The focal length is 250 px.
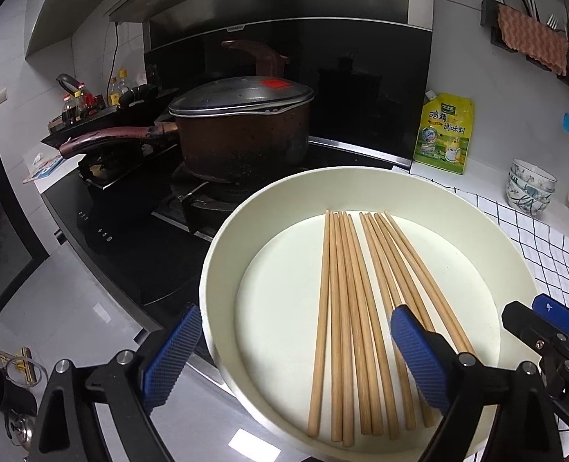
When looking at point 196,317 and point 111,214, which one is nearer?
point 196,317

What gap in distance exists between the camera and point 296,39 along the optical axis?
42.3cm

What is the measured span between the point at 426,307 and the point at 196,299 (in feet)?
0.744

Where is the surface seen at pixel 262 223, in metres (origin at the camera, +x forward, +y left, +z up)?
(0.247, 0.022, 0.007)

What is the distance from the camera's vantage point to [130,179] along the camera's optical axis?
0.465 metres

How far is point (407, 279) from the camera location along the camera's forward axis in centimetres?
21.7

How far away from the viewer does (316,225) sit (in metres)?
0.282

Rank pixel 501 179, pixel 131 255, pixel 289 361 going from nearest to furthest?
pixel 289 361 < pixel 131 255 < pixel 501 179

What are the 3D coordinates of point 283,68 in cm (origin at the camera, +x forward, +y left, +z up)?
(31.2, 0.5, 23.8)

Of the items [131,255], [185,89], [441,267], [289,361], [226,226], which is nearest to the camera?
[289,361]

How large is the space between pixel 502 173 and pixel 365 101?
37.0 cm

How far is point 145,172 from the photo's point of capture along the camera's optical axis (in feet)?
1.573

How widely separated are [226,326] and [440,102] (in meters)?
0.571

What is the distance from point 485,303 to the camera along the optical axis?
0.188m

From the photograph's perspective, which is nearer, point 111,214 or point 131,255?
point 131,255

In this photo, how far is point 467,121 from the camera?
399 millimetres

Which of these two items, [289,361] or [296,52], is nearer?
[289,361]

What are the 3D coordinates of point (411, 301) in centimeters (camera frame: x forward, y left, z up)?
(19.8, -11.3, -6.3)

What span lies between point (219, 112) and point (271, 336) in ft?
0.709

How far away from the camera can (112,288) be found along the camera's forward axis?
0.818ft

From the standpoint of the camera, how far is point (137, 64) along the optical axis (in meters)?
0.667

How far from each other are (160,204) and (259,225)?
0.230 meters

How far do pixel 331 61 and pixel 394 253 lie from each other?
41.6cm
